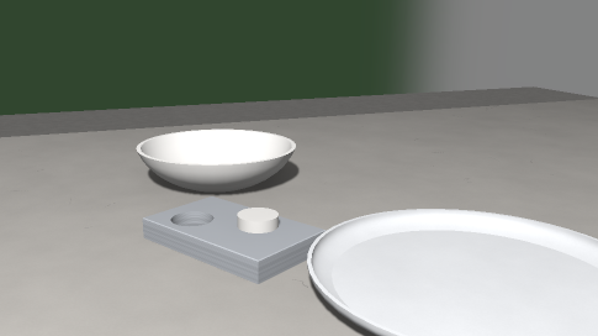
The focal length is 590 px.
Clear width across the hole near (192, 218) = 1 in
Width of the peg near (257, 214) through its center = 1 in
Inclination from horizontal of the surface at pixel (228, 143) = 52°
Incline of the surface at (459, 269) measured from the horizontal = 0°
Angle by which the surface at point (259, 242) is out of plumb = 90°
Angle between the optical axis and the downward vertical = 75°
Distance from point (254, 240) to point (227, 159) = 7 in
